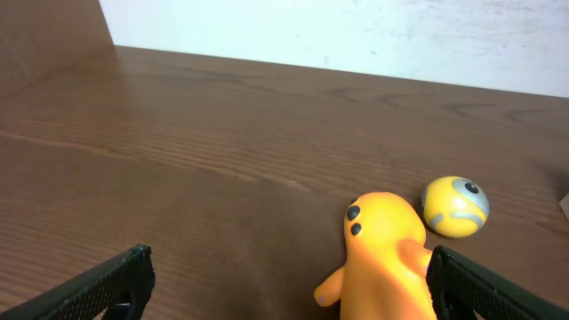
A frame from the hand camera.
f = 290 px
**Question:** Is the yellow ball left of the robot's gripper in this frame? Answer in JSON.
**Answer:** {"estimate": false}

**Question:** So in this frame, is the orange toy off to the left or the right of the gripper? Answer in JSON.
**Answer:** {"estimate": "right"}

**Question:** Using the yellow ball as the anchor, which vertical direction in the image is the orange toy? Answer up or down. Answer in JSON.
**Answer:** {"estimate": "down"}

